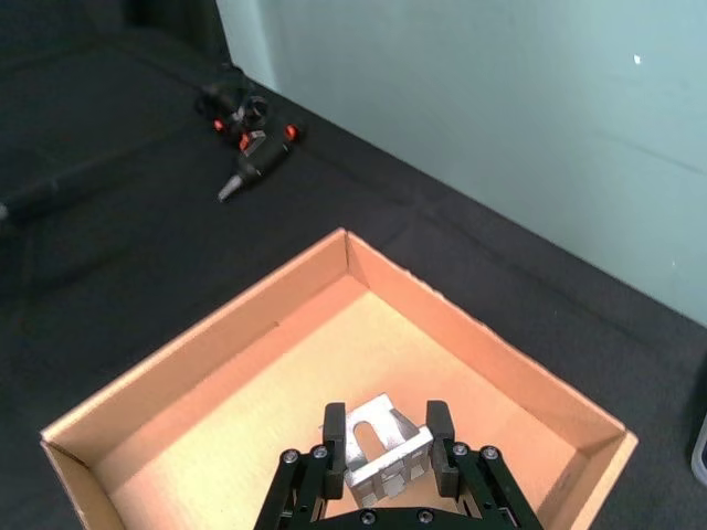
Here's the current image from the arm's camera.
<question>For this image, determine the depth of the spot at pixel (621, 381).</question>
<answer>around 26.2 cm</answer>
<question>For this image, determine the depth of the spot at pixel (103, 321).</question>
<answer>around 29.6 cm</answer>
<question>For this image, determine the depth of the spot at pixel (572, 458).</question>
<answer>around 23.1 cm</answer>
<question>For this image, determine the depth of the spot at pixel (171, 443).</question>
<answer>around 23.9 cm</answer>
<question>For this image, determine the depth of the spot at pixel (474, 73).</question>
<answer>around 61.3 cm</answer>
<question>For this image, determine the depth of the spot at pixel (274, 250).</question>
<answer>around 33.9 cm</answer>
